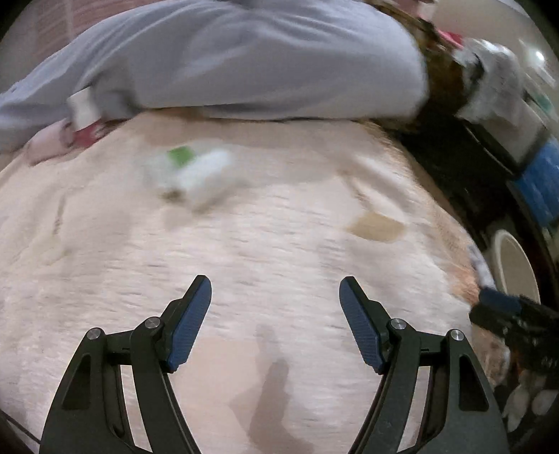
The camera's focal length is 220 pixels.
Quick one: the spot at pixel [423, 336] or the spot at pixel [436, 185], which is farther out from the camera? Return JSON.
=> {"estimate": "spot at pixel [436, 185]"}
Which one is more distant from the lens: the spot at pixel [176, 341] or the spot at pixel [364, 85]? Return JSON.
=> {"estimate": "spot at pixel [364, 85]"}
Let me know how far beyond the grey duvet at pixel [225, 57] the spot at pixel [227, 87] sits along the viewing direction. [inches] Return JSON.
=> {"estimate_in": 1.5}
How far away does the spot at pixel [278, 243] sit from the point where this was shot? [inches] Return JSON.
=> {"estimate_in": 7.6}
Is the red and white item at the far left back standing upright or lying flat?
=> Standing upright
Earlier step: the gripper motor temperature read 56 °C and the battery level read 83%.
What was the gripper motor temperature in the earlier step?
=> The gripper motor temperature was 56 °C.
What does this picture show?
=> A black two-fingered gripper is held over a pale patterned sheet, with a grey cover bunched at the far side and a small white and green item lying on the sheet.
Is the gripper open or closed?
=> The gripper is open.
